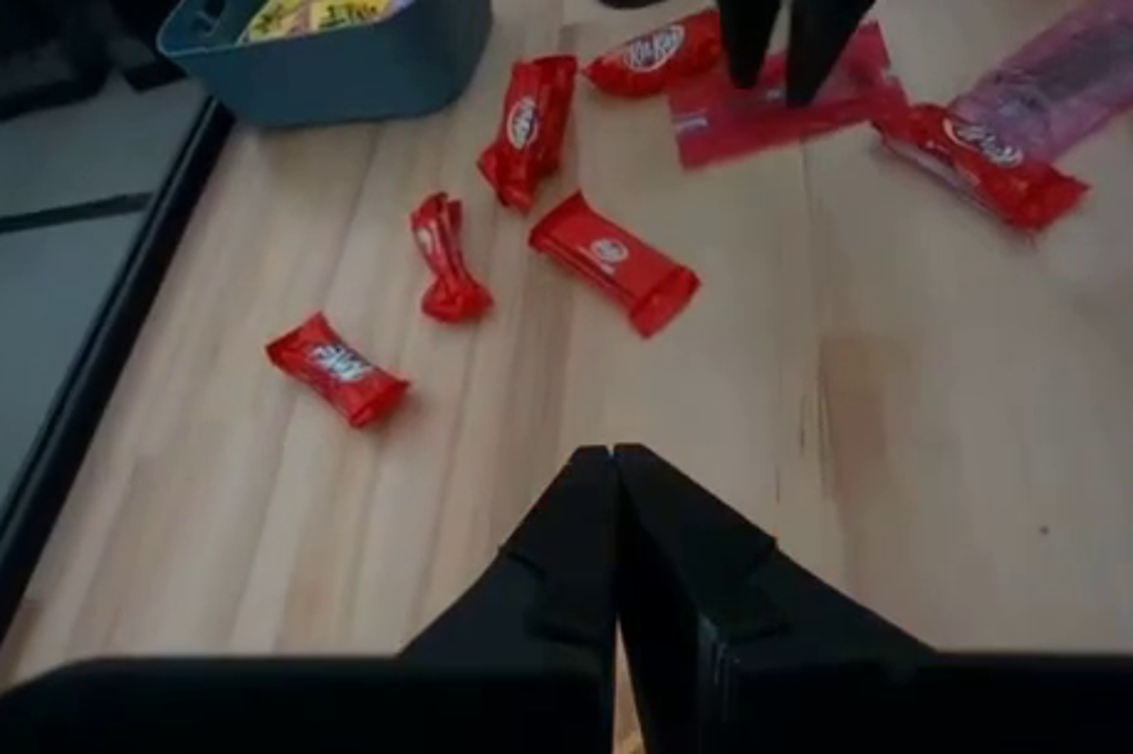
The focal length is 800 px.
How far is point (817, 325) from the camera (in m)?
0.340
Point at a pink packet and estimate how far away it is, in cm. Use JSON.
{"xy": [1124, 43], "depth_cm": 36.5}
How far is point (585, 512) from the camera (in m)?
0.082
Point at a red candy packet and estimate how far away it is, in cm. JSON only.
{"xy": [518, 161], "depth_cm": 42.9}
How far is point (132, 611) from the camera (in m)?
0.373
